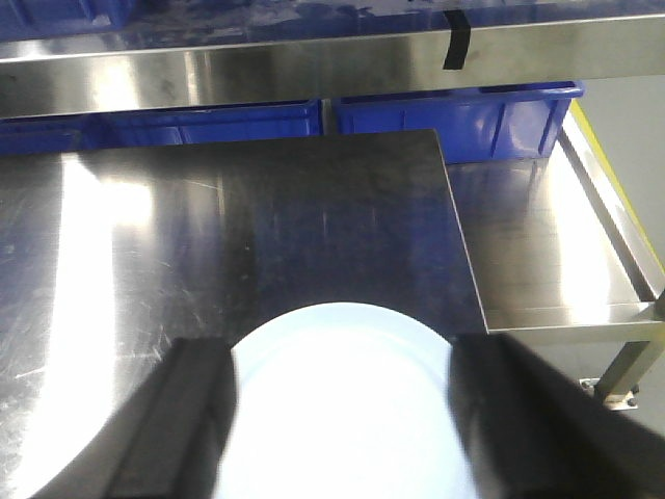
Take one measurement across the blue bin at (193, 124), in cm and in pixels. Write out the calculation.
True size ≈ 39.9 cm
Edges: (113, 130), (319, 117)
Size in the image = √((319 − 113)² + (130 − 117)²) = 206 px
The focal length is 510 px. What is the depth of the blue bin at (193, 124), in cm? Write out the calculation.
Depth = focal length × true size ÷ size in the image = 510 × 39.9 ÷ 206 = 98.8 cm
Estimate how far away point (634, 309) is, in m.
0.839
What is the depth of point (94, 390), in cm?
35.0
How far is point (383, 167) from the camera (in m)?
0.491
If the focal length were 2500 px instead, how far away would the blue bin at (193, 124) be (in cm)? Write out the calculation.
Depth = focal length × true size ÷ size in the image = 2500 × 39.9 ÷ 206 = 484.2 cm
